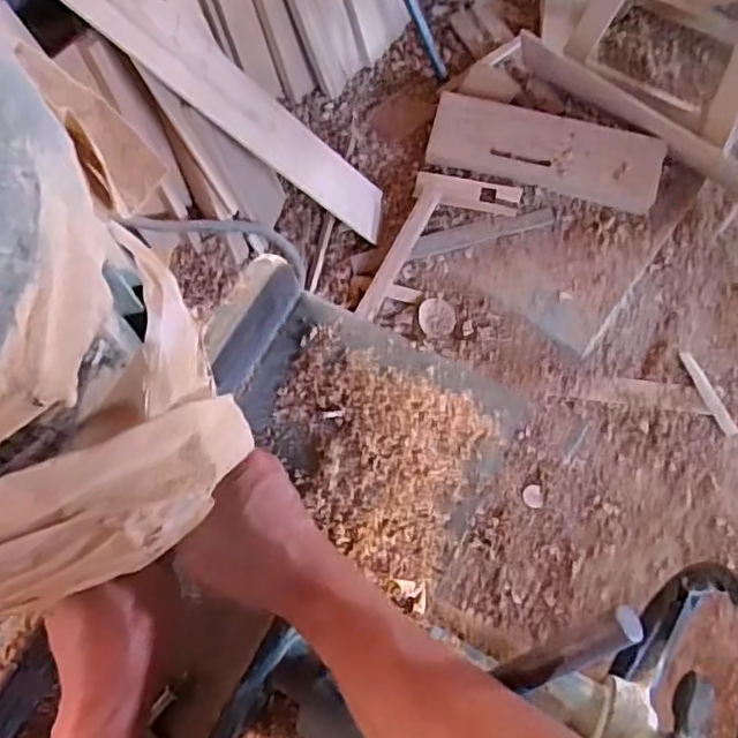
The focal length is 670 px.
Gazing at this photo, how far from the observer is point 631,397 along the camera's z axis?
140.5 cm

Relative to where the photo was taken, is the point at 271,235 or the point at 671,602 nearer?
the point at 671,602

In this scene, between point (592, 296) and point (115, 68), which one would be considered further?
point (592, 296)

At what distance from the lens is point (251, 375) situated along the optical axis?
57.7cm

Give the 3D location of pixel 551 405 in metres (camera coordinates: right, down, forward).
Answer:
(0.379, 0.075, 1.393)

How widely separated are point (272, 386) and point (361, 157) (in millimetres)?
1104

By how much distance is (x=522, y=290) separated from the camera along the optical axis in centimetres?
144.5

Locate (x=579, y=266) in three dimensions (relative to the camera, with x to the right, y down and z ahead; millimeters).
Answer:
(453, -219, 1445)

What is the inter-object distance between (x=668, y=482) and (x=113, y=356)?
134.6 cm

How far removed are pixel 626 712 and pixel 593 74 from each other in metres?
1.31

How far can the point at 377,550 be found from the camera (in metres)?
0.51

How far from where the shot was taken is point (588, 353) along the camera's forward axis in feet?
4.60

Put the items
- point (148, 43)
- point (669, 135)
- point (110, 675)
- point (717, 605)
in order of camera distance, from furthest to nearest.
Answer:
point (669, 135)
point (148, 43)
point (717, 605)
point (110, 675)

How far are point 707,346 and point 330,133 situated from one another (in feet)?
3.15

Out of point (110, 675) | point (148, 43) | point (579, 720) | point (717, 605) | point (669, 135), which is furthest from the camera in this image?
point (669, 135)

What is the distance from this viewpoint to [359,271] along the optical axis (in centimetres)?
146.1

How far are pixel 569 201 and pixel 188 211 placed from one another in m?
0.81

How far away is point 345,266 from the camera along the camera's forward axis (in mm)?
1470

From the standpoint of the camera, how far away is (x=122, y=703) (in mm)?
345

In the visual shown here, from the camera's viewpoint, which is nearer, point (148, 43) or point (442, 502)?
point (442, 502)

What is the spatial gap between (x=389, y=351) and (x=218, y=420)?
37.7 centimetres

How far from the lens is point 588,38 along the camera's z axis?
1.44 meters

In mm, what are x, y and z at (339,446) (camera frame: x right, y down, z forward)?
(-24, 63, 544)
